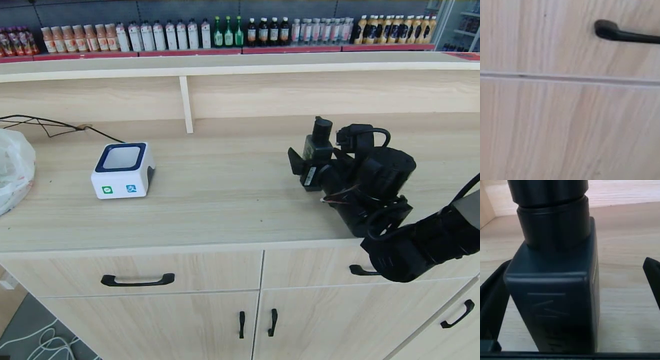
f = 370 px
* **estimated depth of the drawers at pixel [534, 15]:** 329 millimetres
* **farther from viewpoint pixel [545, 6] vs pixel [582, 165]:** pixel [582, 165]
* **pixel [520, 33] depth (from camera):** 341 millimetres
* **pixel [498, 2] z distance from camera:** 317 millimetres
